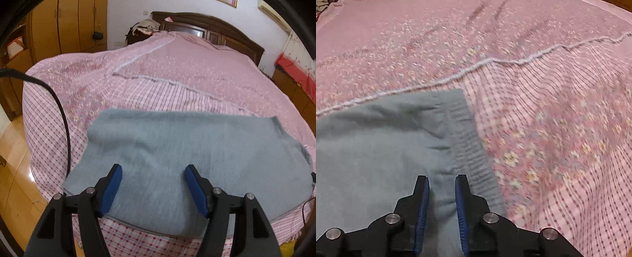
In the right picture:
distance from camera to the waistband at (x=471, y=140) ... 154 mm
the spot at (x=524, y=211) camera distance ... 125 mm
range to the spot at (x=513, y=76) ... 216 mm
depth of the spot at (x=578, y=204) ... 127 mm
